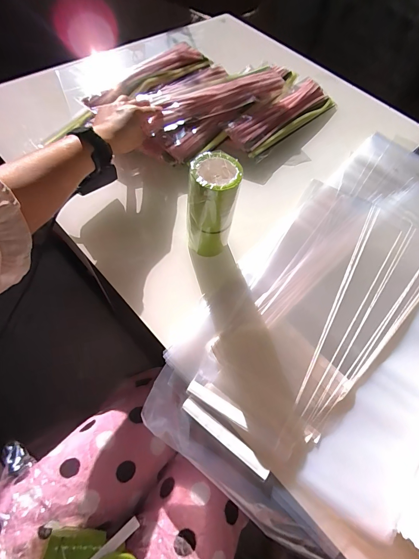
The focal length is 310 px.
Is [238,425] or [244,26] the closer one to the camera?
[238,425]

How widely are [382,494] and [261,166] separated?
51.5 cm

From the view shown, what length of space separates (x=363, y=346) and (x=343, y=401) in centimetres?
7.6

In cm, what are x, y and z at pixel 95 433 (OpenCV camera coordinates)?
(-16.1, 21.7, 45.1)

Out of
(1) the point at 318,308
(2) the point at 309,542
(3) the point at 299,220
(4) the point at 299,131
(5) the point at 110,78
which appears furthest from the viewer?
(5) the point at 110,78

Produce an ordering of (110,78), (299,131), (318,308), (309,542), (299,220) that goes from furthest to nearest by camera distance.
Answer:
(110,78), (299,131), (299,220), (318,308), (309,542)

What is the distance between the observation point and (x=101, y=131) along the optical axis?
1.452 feet

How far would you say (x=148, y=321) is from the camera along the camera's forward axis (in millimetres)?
420

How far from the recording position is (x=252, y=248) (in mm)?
479

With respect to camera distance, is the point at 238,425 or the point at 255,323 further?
the point at 255,323

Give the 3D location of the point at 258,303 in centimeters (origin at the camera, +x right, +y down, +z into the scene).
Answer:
(6.9, 3.3, 43.0)

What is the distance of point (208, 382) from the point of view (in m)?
0.381

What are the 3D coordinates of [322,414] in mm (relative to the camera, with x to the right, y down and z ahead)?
(135, 160, 365)

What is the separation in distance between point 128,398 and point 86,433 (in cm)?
7.0

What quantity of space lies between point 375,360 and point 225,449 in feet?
0.715

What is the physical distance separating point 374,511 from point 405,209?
467 millimetres

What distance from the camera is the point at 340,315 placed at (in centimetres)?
42.4

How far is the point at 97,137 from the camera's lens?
1.403 feet

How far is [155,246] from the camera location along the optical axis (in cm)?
47.9

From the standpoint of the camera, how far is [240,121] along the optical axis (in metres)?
0.590

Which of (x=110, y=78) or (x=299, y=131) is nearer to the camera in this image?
(x=299, y=131)

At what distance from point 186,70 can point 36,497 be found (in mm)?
797

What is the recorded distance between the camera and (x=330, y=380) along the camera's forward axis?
0.379 m
